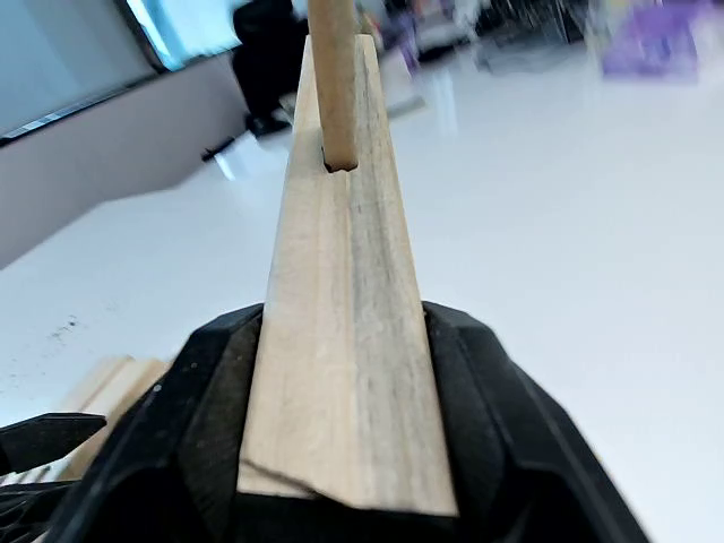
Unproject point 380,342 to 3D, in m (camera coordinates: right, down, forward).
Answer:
(0.005, 0.012, 0.077)

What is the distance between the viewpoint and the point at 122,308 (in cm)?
41.4

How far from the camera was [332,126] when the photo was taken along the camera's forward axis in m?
0.11

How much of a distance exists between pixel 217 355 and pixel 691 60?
0.58 meters

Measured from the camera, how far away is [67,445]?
203mm

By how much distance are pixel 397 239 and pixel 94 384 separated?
32.5 cm

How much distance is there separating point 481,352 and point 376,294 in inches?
1.20

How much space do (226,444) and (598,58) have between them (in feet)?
2.15

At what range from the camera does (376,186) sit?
110mm

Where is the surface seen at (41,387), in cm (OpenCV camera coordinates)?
(-31.2, 9.6, 33.7)

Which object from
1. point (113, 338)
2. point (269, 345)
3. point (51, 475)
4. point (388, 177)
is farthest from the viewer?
point (113, 338)

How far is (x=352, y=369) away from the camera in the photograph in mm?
74

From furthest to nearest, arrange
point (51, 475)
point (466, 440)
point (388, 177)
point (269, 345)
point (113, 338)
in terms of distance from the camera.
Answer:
1. point (113, 338)
2. point (51, 475)
3. point (388, 177)
4. point (269, 345)
5. point (466, 440)

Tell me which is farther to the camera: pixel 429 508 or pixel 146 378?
pixel 146 378

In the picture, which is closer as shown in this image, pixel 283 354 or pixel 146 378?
pixel 283 354

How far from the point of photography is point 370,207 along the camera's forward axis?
10.5 cm

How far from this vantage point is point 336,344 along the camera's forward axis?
0.257 ft

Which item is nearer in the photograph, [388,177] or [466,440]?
[466,440]

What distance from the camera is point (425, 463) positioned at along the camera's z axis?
6.3cm

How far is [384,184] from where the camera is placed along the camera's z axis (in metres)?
0.11

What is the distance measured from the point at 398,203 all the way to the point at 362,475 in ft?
0.25

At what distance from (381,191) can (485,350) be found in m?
0.06

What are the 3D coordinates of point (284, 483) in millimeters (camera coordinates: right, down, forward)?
(-13, 36, 63)
